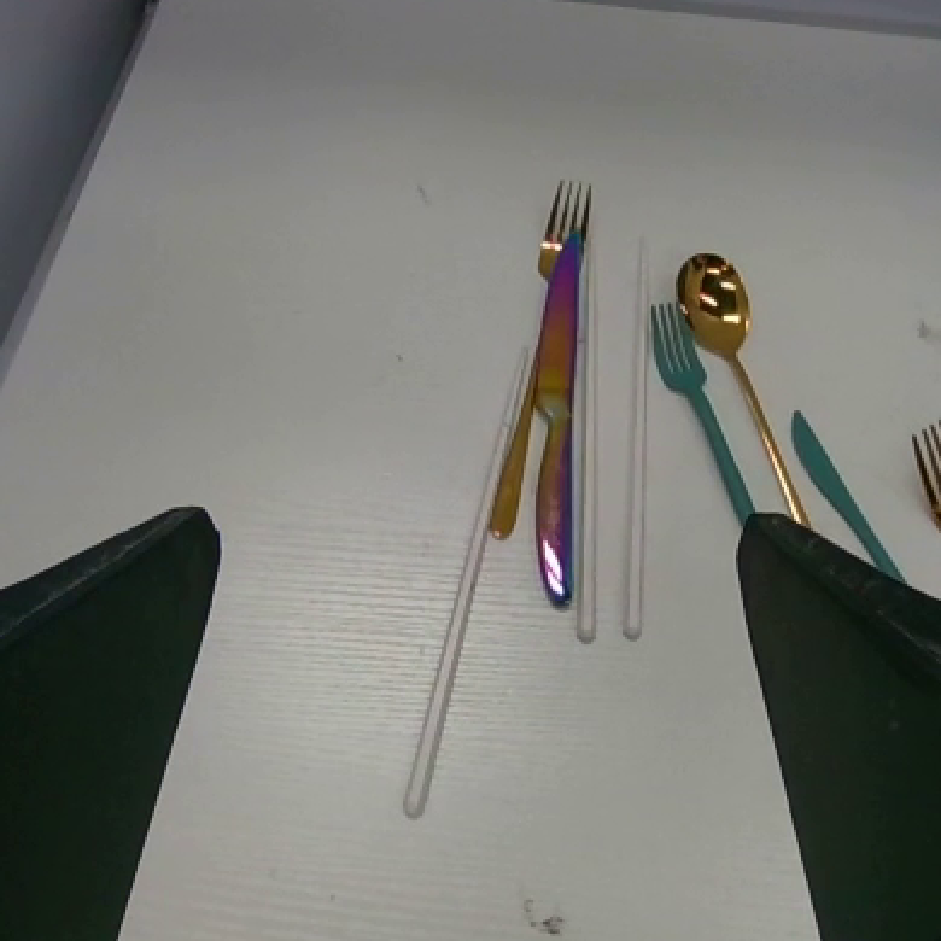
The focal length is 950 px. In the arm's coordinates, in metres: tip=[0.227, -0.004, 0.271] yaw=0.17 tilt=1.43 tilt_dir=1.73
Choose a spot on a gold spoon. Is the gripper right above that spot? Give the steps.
Gold spoon: at (712, 300)
Going straight down, the gripper lands at: (461, 813)
Gap right in the image ~ 0.121 m
Gap up in the image ~ 0.245 m
Image right, in the arm's axes = (cos(yaw), sin(yaw)) = (cos(0.17), sin(0.17)) = (0.986, 0.169)
Image up, in the arm's axes = (-sin(yaw), cos(yaw)) = (-0.169, 0.986)
Move = gap right * image right + gap up * image up = 0.121 * (0.986, 0.169) + 0.245 * (-0.169, 0.986) = (0.078, 0.262) m
New position = tip + move = (0.227, -0.004) + (0.078, 0.262) = (0.305, 0.258) m
Distance to move = sqrt(0.078**2 + 0.262**2) = 0.273 m
Lined up (within 0.02 m)? 0.273 >= 0.02, so no
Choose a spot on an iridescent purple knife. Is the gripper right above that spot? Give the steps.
Iridescent purple knife: at (560, 408)
Going straight down, the gripper lands at: (461, 813)
Gap right in the image ~ 0.043 m
Gap up in the image ~ 0.186 m
Image right, in the arm's axes = (cos(yaw), sin(yaw)) = (cos(0.17), sin(0.17)) = (0.986, 0.169)
Image up, in the arm's axes = (-sin(yaw), cos(yaw)) = (-0.169, 0.986)
Move = gap right * image right + gap up * image up = 0.043 * (0.986, 0.169) + 0.186 * (-0.169, 0.986) = (0.011, 0.191) m
New position = tip + move = (0.227, -0.004) + (0.011, 0.191) = (0.238, 0.187) m
Distance to move = sqrt(0.011**2 + 0.191**2) = 0.191 m
Lined up (within 0.02 m)? 0.191 >= 0.02, so no
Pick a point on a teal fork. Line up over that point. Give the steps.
Teal fork: at (691, 396)
Going straight down, the gripper lands at: (461, 813)
Gap right in the image ~ 0.109 m
Gap up in the image ~ 0.197 m
Image right, in the arm's axes = (cos(yaw), sin(yaw)) = (cos(0.17), sin(0.17)) = (0.986, 0.169)
Image up, in the arm's axes = (-sin(yaw), cos(yaw)) = (-0.169, 0.986)
Move = gap right * image right + gap up * image up = 0.109 * (0.986, 0.169) + 0.197 * (-0.169, 0.986) = (0.074, 0.213) m
New position = tip + move = (0.227, -0.004) + (0.074, 0.213) = (0.301, 0.209) m
Distance to move = sqrt(0.074**2 + 0.213**2) = 0.225 m
Lined up to begin with (within 0.02 m)? 0.225 >= 0.02, so no
